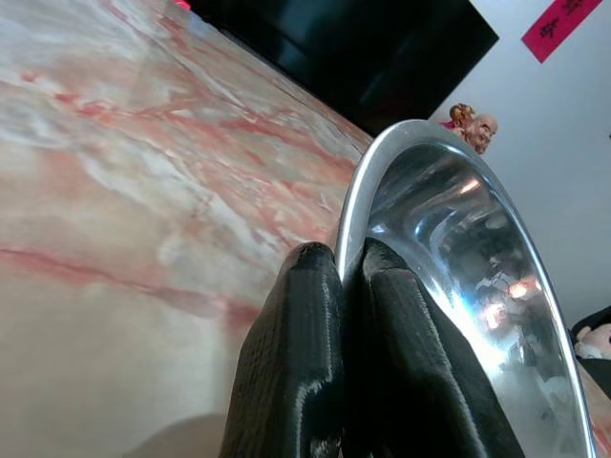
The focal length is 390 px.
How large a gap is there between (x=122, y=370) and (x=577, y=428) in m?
0.20

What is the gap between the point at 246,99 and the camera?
0.54 m

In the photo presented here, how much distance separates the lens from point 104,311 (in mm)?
167

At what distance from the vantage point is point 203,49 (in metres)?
0.60

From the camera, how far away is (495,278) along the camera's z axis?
197 mm

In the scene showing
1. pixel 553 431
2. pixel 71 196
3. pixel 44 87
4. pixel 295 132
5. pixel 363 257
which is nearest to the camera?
pixel 363 257

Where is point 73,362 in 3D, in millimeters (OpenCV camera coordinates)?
(-88, 49, 143)

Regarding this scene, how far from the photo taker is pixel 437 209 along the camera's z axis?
17.8 centimetres

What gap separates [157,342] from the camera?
172mm

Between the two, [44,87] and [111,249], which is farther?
[44,87]

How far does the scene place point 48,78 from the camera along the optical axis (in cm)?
27.5

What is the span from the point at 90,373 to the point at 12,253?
64 mm

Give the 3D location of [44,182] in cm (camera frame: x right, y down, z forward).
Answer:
(-13.9, -2.6, 20.1)

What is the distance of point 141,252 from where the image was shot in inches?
8.13

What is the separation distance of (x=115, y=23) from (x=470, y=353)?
0.53 meters

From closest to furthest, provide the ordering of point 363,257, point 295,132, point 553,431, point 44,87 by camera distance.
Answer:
1. point 363,257
2. point 553,431
3. point 44,87
4. point 295,132

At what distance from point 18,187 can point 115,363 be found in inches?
4.18

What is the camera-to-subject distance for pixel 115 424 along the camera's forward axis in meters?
0.14

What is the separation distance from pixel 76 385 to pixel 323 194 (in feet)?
1.12

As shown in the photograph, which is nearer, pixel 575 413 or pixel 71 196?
pixel 575 413

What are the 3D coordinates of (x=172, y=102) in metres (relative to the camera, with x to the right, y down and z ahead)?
(-0.134, -0.126, 0.377)

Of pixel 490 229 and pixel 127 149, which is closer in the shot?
pixel 490 229

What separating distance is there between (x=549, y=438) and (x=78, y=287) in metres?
0.22
